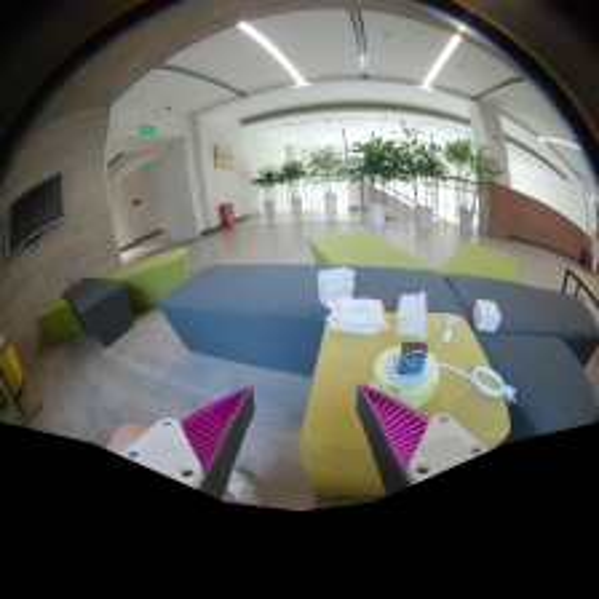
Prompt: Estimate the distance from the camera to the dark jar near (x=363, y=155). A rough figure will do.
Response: Not in frame

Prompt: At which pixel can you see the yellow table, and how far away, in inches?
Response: (x=348, y=407), 15 inches

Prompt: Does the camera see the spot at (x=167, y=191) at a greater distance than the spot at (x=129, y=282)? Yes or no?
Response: Yes

